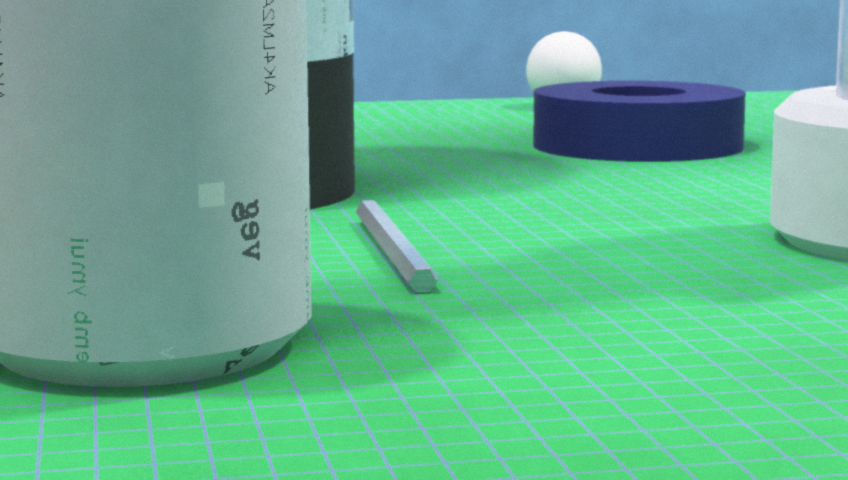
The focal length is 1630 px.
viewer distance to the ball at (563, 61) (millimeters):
652
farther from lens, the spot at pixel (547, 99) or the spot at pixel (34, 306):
spot at pixel (547, 99)
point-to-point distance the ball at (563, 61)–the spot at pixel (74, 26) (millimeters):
411
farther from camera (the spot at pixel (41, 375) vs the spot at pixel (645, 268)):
spot at pixel (645, 268)
